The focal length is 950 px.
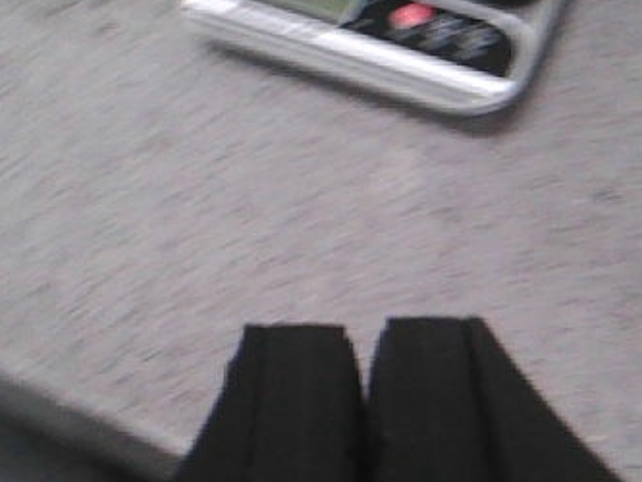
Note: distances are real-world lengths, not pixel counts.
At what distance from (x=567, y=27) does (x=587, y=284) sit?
133 millimetres

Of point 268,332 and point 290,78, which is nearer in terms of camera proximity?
point 268,332

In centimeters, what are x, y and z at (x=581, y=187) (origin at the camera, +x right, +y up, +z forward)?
(10.0, 2.0, 36.3)

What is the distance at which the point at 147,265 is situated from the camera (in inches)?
13.60

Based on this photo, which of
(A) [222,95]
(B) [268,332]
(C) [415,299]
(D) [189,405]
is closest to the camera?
(B) [268,332]

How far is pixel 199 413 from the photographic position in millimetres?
314

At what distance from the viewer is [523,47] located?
37.7cm

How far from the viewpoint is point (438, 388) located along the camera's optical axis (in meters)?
0.098

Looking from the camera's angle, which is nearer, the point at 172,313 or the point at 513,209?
the point at 172,313

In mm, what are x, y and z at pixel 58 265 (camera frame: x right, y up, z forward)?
(-94, -8, 346)

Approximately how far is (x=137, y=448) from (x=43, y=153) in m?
0.124

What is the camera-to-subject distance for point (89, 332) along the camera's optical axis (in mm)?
331

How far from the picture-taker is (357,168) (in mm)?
369

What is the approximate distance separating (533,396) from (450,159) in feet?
0.927

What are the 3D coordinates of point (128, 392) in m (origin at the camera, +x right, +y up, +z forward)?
(-0.063, -0.049, 0.319)

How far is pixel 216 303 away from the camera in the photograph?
0.336 metres

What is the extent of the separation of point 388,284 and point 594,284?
0.073 metres

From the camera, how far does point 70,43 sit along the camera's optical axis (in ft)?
1.339

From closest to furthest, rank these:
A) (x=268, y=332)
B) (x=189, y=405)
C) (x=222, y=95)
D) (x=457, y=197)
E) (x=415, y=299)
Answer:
(x=268, y=332), (x=189, y=405), (x=415, y=299), (x=457, y=197), (x=222, y=95)

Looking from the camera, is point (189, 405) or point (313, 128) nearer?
point (189, 405)

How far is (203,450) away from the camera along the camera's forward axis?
8.8cm

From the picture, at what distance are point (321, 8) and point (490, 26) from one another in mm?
71
